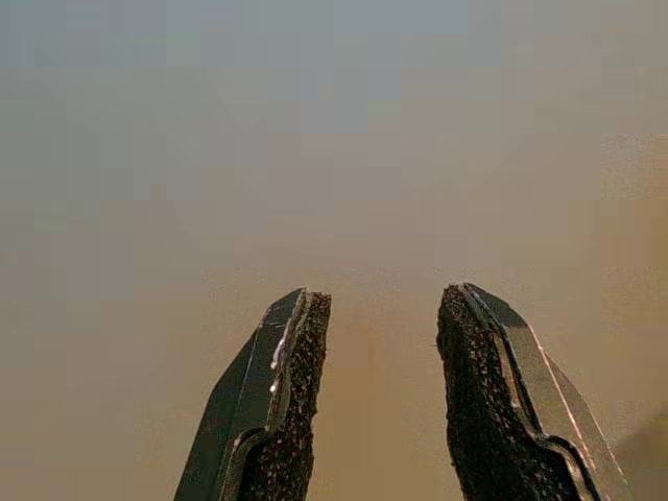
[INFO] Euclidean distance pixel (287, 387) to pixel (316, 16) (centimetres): 16.9
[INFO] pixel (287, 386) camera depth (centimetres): 7.5
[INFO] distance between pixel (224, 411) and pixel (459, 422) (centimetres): 4.6
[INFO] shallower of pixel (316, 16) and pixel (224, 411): pixel (224, 411)
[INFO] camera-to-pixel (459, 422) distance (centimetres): 8.5
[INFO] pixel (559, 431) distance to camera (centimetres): 6.3
